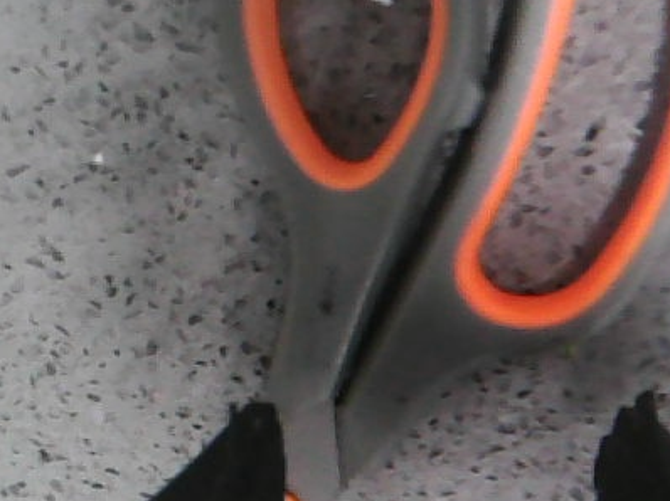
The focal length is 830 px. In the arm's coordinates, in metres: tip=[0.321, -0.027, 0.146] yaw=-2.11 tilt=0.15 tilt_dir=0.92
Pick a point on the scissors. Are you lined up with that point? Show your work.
Scissors: pixel (394, 301)
Where the gripper would land: (462, 382)
Gap right in the image ≈ -0.013 m
Gap up in the image ≈ 0.013 m
Image right, in the arm's axes = (cos(yaw), sin(yaw)) = (cos(-2.11), sin(-2.11)) = (-0.513, -0.858)
Image up, in the arm's axes = (-sin(yaw), cos(yaw)) = (0.858, -0.513)
Move = gap right × image right + gap up × image up = -0.013 × (-0.513, -0.858) + 0.013 × (0.858, -0.513) = (0.018, 0.004) m
New position = tip + move = (0.321, -0.027) + (0.018, 0.004) = (0.339, -0.023) m
Distance to move = √(0.018² + 0.004²) = 0.018 m
Lined up (within 0.02 m)? 0.018 < 0.02, so yes
